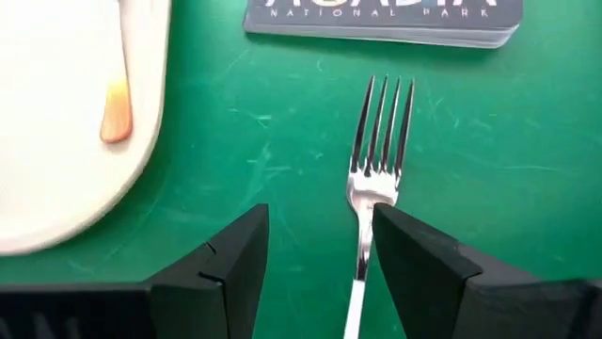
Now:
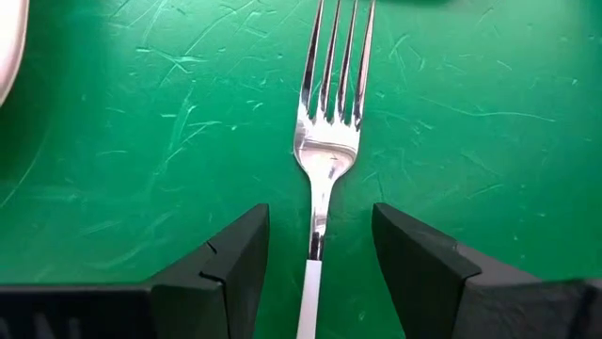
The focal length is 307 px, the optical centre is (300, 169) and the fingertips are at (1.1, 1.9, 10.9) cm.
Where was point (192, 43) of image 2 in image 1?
[270, 105]
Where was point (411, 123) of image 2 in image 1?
[444, 174]
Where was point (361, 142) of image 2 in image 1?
[401, 188]
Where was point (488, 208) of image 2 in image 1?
[508, 248]
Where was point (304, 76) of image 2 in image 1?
[355, 137]
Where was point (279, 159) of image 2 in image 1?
[334, 198]
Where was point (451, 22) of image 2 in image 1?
[486, 86]
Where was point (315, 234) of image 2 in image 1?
[361, 259]
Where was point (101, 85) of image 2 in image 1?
[204, 136]
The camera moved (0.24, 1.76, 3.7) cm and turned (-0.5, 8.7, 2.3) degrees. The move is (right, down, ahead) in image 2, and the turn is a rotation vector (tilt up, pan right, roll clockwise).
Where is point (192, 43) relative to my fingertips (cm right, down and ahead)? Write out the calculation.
Same point in image 1: (270, 105)
Lens distortion: small
With the camera's turn undone = (270, 105) rotated by (0.5, -8.7, -2.3) degrees = (219, 103)
Parallax in y = 103 - 43 = 60 px
Pixels from centre = 103 - 169 = -66 px
Depth = (focal length * move down - pixels from centre * move ahead) / parallax = (307 * 1.76 - (-66) * 3.7) / 60 = (540.32 - (-244.2)) / 60 = 784.52 / 60 = 13.1 cm
Right of the camera = (x - centre x) * depth / focal length = (192 - 300) * 13.1 / 307 = -4.6 cm
Down from the camera = (y - centre y) * depth / focal length = (43 - 169) * 13.1 / 307 = -5.4 cm
From the fingertips = (right, down, depth) - fingertips = (-4.6, -5.4, 13.1) - (1.1, 1.9, 10.9) = (-5.7, -7.3, 2.2) cm
Between the fingers? no
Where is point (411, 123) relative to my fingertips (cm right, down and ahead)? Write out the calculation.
Same point in image 1: (444, 174)
Lens distortion: small
With the camera's turn undone = (444, 174) rotated by (0.5, -8.7, -2.3) degrees = (391, 167)
Parallax in y = 167 - 123 = 44 px
Pixels from centre = 167 - 169 = -2 px
Depth = (focal length * move down - pixels from centre * move ahead) / parallax = (307 * 1.76 - (-2) * 3.7) / 44 = (540.32 - (-7.4)) / 44 = 547.72 / 44 = 12.4 cm
Right of the camera = (x - centre x) * depth / focal length = (411 - 300) * 12.4 / 307 = 4.5 cm
Down from the camera = (y - centre y) * depth / focal length = (123 - 169) * 12.4 / 307 = -1.9 cm
From the fingertips = (right, down, depth) - fingertips = (4.5, -1.9, 12.4) - (1.1, 1.9, 10.9) = (3.4, -3.8, 1.5) cm
Between the fingers? no
